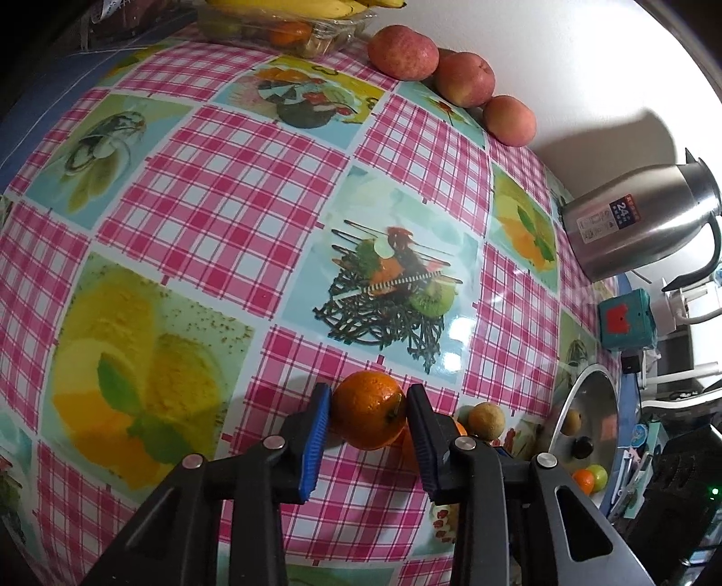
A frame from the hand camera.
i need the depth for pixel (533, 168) roughly 29.7 centimeters
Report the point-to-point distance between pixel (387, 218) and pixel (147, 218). roughly 14.9 centimeters
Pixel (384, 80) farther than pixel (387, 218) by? roughly 4.1 centimeters
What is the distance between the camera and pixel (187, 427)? roughly 10.5 centimeters
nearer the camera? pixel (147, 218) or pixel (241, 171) pixel (147, 218)
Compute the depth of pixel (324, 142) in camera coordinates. roughly 16.3 centimeters
